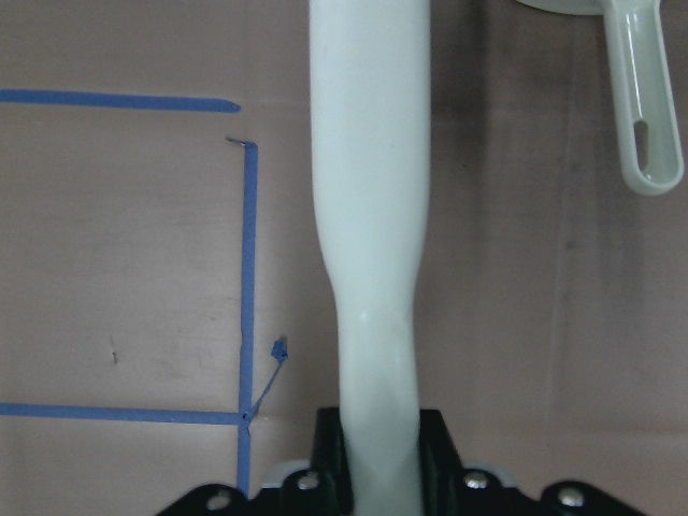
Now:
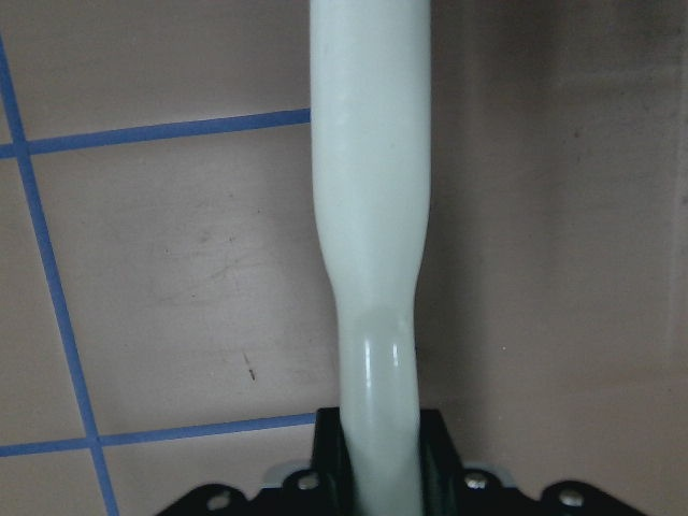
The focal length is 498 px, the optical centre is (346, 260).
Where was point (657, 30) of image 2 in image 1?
[548, 81]
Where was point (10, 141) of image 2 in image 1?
out of view
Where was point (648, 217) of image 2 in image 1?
[533, 257]
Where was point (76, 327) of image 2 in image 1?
out of view
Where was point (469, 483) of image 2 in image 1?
on the gripper
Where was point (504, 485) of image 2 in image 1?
on the gripper
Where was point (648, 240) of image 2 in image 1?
[533, 280]
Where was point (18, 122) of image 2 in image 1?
out of view
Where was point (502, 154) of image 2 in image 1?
hidden
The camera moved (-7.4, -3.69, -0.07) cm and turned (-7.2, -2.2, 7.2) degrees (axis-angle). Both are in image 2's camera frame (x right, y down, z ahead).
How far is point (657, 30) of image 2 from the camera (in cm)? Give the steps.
In image 1: (548, 81)
Lens distortion: small
Without the rotation = (548, 81) rotated by (7.2, 2.2, -7.2) degrees = (553, -25)
Parallax in x = 553 - 657 = -104 px
Pixels from centre = 553 - 346 = 207 px
Depth = (focal length * move right - pixels from centre * move ahead) / parallax = (498 * (-7.4) - 207 * (-0.07)) / (-104) = (-3685.2 - (-14.49)) / (-104) = -3670.71 / (-104) = 35.3 cm
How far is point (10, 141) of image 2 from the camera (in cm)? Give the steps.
In image 1: out of view, so can't triangulate
Depth ~ 35.5 cm
